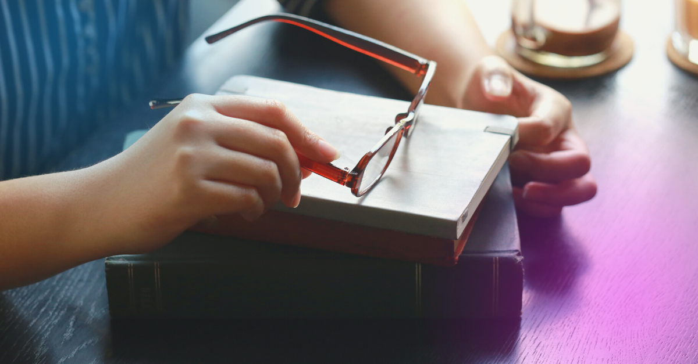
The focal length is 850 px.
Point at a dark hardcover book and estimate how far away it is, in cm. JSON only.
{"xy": [323, 276], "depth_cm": 44.1}
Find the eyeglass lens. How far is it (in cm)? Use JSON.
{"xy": [378, 164], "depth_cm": 44.6}
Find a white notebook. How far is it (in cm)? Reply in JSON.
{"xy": [415, 170], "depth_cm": 45.2}
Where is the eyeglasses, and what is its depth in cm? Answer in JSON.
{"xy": [393, 133], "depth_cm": 44.8}
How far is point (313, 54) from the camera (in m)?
0.71
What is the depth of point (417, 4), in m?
0.69
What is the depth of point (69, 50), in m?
0.71
